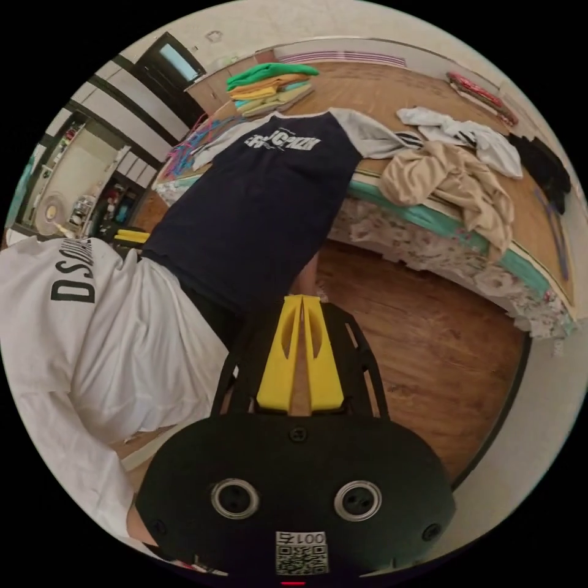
Input: What's the distance from my viewpoint to point column 216, row 345? [centimetres]
Output: 23.7 cm
Input: Estimate depth: point column 269, row 184. [centimetres]
Output: 31.7 cm
Input: I'm wondering how far point column 319, row 152 is from point column 261, row 364. [centimetres]
Output: 46.6 cm
